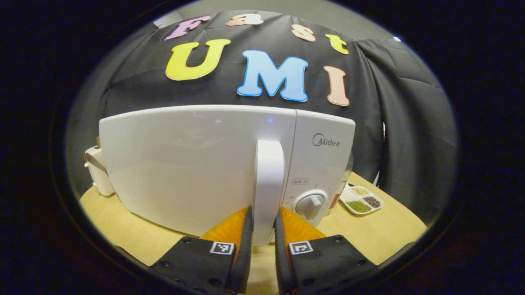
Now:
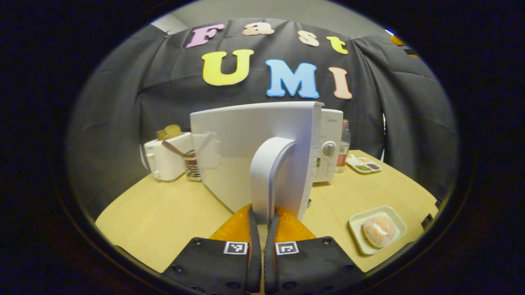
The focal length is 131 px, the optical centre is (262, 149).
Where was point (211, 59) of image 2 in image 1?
[180, 50]
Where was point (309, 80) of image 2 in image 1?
[296, 79]
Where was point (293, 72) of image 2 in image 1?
[277, 66]
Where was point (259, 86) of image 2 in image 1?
[229, 82]
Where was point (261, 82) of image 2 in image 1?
[233, 77]
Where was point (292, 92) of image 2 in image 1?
[271, 92]
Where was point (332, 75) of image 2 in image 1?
[327, 75]
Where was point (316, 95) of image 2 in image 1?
[304, 98]
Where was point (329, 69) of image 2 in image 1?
[325, 67]
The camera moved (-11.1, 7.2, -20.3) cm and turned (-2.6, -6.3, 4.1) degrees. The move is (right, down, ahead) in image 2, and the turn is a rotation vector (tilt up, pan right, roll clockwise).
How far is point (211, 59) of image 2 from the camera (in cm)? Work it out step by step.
In image 1: (180, 50)
Lens distortion: too large to triangulate
Estimated depth: about 63.0 cm
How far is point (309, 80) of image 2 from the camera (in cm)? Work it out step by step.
In image 1: (296, 79)
Lens distortion: too large to triangulate
Estimated depth: about 75.2 cm
